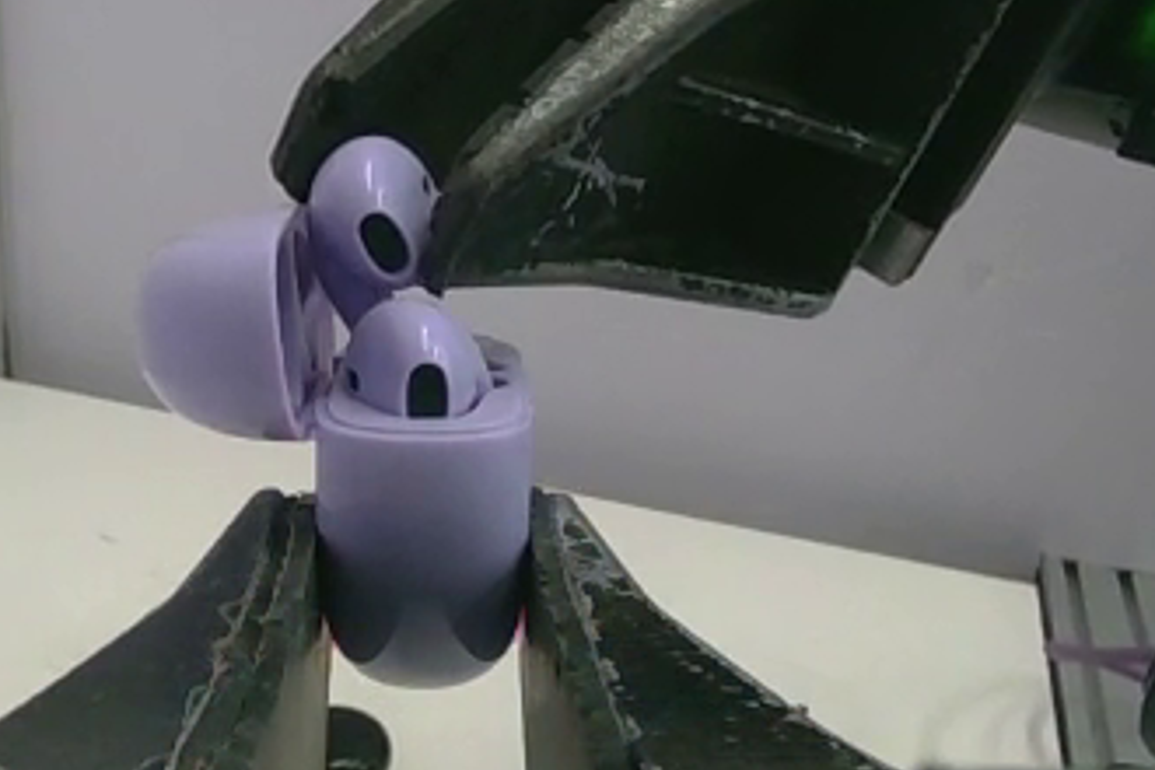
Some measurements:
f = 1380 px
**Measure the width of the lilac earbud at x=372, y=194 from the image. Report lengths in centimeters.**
1.2 centimeters.

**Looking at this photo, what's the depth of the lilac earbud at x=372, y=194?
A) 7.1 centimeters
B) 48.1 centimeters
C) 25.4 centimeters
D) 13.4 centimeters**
D

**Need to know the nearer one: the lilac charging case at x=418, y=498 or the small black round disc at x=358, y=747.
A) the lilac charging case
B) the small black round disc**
A

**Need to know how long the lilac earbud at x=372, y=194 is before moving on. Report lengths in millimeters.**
18 millimeters.

